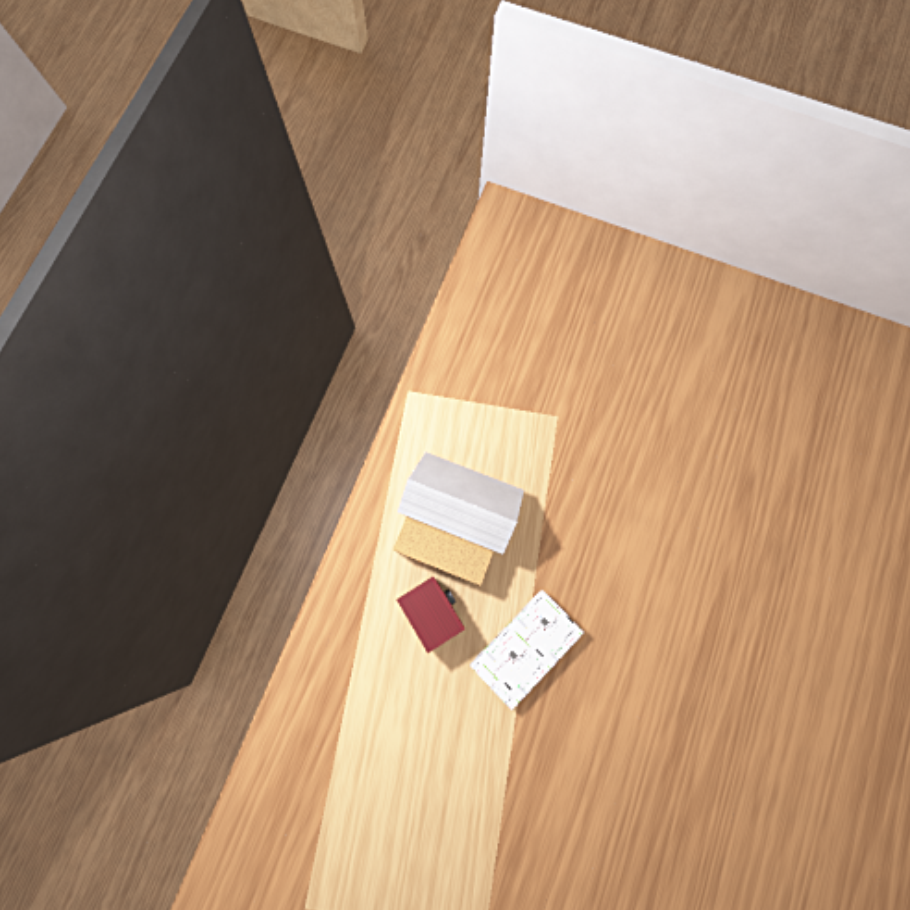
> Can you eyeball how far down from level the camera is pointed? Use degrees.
78°
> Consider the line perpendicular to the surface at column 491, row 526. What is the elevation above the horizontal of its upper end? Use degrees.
52°
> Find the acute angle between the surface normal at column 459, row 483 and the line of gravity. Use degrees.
52°
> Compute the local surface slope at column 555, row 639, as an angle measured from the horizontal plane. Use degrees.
0°
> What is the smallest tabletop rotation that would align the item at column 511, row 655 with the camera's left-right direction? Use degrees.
45°
